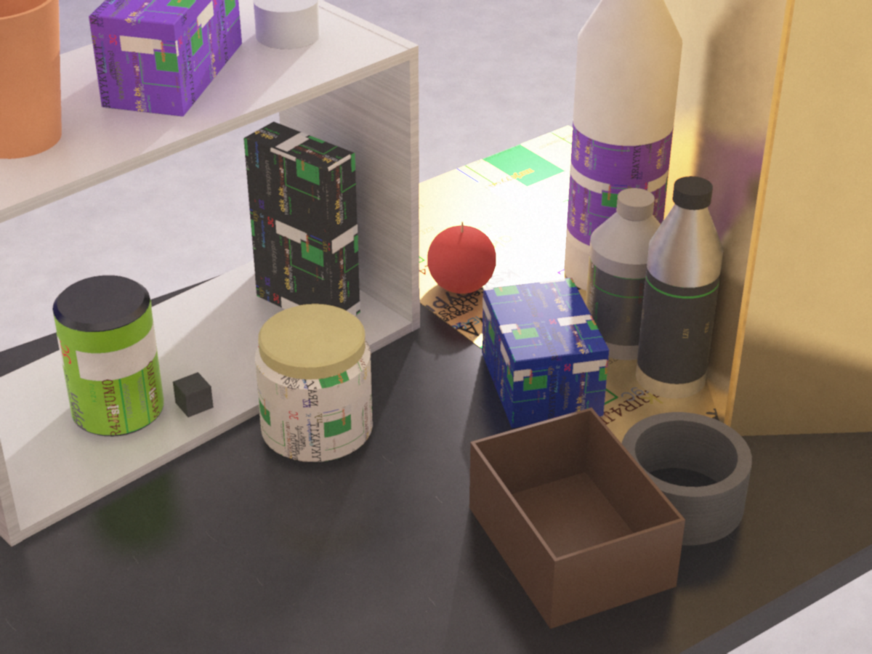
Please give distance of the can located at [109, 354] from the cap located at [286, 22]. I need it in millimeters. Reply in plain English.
Straight-line distance, the can located at [109, 354] to the cap located at [286, 22]: 287 mm.
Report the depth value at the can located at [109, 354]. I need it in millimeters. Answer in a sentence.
Relative to the camera, the can located at [109, 354] sits at a depth of 1127 mm.
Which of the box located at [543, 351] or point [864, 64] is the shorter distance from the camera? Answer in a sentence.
From the camera's viewpoint, the closer of the box located at [543, 351] and point [864, 64] is point [864, 64].
